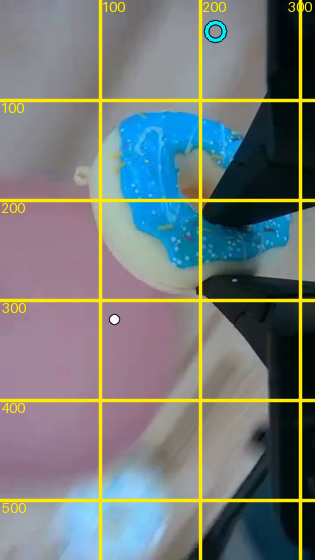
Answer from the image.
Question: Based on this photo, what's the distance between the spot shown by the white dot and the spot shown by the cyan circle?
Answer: About 0.184 metres, straight-line.

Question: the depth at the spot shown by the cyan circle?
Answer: About 0.164 metres.

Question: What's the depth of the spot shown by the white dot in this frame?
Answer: It's about 0.191 metres away.

